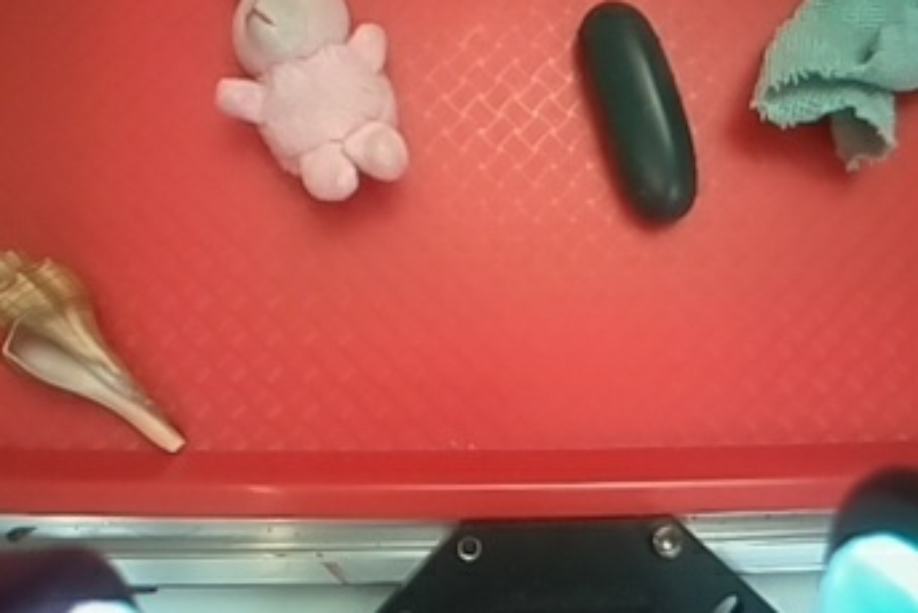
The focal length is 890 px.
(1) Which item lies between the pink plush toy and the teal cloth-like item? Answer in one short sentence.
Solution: A smooth, dark, elongated object lies between them.
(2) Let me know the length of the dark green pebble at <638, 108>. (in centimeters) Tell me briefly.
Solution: Around 7.0 centimeters long.
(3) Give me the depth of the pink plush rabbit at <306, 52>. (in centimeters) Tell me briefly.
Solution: I'd say 25.2 centimeters.
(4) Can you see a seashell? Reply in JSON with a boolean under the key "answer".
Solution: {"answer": true}
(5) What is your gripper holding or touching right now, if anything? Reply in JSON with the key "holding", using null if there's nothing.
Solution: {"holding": null}
